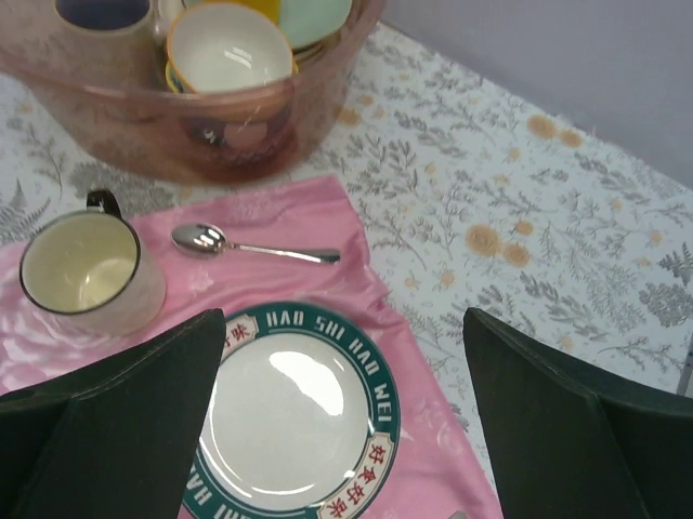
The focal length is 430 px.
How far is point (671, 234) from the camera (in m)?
0.508
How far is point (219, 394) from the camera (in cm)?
37.2
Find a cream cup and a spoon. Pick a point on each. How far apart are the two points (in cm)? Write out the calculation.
Cream cup: at (81, 270), depth ≈ 38.8 cm
Spoon: at (251, 248), depth ≈ 43.6 cm
Difference in the image plane ≈ 14.8 cm
Depth difference = 43.6 − 38.8 = 4.8 cm
Total distance = √(difference in the image plane² + depth difference²) = √(14.8² + 4.8²) = 15.6 cm
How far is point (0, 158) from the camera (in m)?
0.452
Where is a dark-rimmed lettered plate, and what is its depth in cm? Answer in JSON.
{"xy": [295, 420], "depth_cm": 37.2}
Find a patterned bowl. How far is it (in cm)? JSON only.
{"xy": [227, 49], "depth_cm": 38.5}
